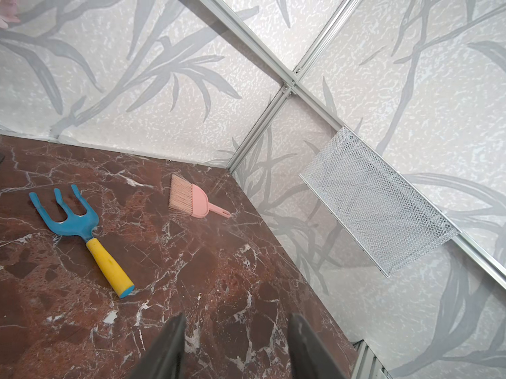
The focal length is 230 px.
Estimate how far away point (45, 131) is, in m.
0.48
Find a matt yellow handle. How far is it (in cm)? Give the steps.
Position in the image: (115, 274)
Endpoints: (89, 240), (129, 294)
Apparent span = sqrt((129 - 89)^2 + (294 - 240)^2) = 67 px
True span: about 10.5 cm
Distance from the camera = focal length * true span / apparent span = 230 * 10.5 / 67 = 36.0 cm
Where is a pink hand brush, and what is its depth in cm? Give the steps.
Position in the image: (188, 198)
Endpoints: (170, 189), (227, 218)
Apparent span = sqrt((227 - 170)^2 + (218 - 189)^2) = 64 px
True span: about 18.4 cm
Distance from the camera = focal length * true span / apparent span = 230 * 18.4 / 64 = 66.1 cm
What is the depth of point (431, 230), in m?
0.54
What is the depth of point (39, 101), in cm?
44.6
